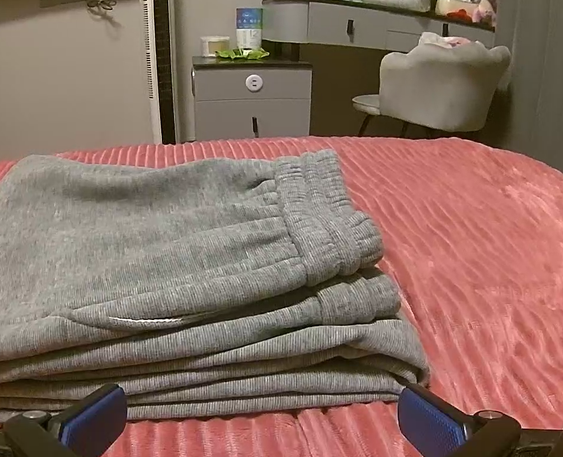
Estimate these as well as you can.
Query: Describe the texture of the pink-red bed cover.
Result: Plush with ridged lines
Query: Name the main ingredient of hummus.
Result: Chickpeas
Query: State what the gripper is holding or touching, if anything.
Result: The gripper doesn't appear to be holding anything; its jaws are open in front of the folded grey clothing.
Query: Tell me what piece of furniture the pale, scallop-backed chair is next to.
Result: The chair is next to a grey desk or vanity with drawers.
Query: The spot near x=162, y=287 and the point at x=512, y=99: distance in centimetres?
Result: 166.0
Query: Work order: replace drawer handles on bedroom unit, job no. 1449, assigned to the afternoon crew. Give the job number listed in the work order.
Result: The job number is 1449.
